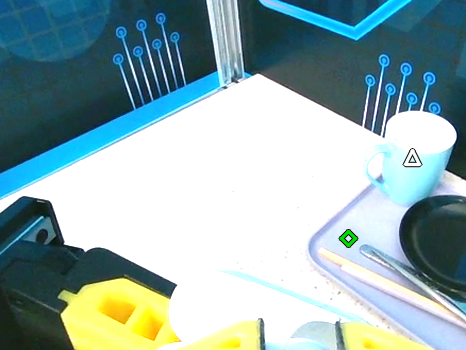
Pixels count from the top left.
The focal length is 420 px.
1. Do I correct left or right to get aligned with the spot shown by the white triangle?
right
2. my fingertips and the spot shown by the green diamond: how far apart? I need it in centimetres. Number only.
42.7
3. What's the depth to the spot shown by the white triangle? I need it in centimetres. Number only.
48.2
